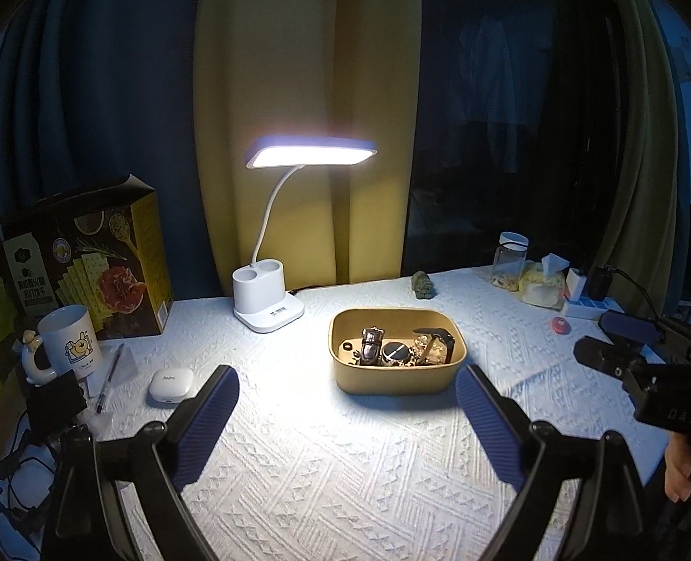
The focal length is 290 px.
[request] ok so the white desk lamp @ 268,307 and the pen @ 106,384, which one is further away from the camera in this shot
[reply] white desk lamp
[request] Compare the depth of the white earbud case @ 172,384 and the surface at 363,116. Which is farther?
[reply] surface at 363,116
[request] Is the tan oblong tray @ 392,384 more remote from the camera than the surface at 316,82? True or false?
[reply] False.
